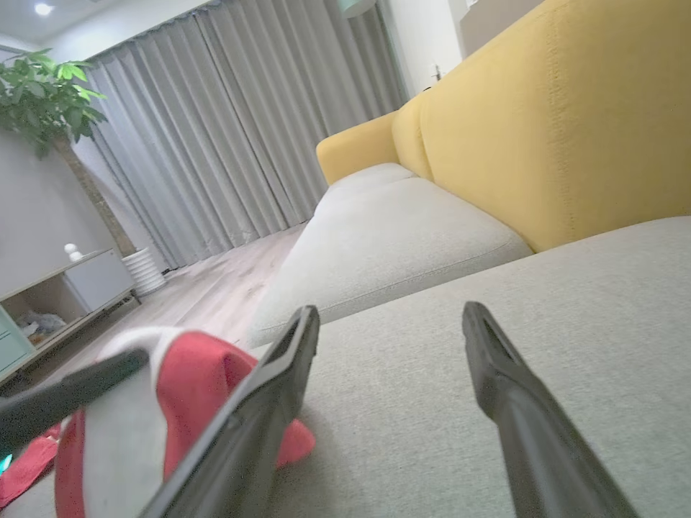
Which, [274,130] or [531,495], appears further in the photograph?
[274,130]

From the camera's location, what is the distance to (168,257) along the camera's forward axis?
4.075 m

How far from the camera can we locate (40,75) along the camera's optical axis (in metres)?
2.938

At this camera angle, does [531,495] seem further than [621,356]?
No

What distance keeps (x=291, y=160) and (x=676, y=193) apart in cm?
353.5

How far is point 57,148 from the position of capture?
122.95 inches

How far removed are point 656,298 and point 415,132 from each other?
1.520 meters

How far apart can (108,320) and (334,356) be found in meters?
3.171

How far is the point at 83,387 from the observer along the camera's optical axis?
15.6 centimetres

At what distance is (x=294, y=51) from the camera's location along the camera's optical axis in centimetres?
347.3

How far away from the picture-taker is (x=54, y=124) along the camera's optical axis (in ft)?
9.971

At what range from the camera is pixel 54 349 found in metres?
2.608

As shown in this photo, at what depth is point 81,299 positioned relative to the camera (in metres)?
2.533

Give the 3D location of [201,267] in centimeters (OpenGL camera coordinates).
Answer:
(-139.4, -9.0, -364.3)

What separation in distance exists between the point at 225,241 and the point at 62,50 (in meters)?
2.178

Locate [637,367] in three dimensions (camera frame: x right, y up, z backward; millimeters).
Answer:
(192, -71, -207)

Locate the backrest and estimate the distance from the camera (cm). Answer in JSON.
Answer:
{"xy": [573, 108], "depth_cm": 47.7}

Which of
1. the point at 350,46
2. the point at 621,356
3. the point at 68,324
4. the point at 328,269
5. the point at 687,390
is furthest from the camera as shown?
the point at 350,46
